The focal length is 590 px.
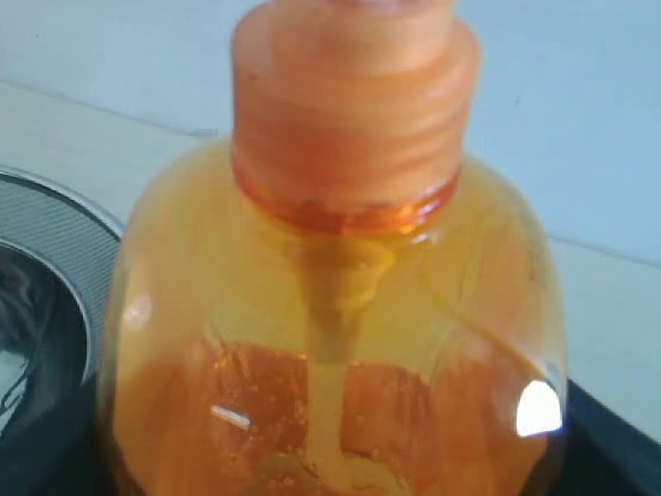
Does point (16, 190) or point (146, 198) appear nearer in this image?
point (16, 190)

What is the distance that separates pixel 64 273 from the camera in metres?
0.259

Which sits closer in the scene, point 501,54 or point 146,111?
point 501,54

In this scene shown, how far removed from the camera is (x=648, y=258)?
475 mm

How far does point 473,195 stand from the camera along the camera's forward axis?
17.02 inches

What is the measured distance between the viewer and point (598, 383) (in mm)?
366

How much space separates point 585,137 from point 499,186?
0.221 ft

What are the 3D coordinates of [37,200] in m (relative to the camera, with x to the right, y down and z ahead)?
(-0.136, -0.022, 0.278)

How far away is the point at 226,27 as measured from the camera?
0.394 meters

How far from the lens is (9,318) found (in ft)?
0.848

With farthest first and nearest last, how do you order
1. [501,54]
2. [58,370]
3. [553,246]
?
1. [553,246]
2. [501,54]
3. [58,370]

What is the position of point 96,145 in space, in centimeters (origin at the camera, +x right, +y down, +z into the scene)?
(-16.8, -7.4, 42.8)

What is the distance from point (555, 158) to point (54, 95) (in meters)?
0.373

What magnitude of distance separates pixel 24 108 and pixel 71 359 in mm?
271

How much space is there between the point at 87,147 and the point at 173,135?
62mm

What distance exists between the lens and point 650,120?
0.391 metres

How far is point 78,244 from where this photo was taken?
268 mm

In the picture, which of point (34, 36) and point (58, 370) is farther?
point (34, 36)

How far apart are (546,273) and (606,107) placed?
0.119m

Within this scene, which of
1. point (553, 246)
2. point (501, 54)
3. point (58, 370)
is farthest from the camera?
point (553, 246)

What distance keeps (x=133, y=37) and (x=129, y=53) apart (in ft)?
0.043

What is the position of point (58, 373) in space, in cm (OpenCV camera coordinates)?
(-10.7, 4.9, 23.9)

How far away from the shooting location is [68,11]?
0.407 metres
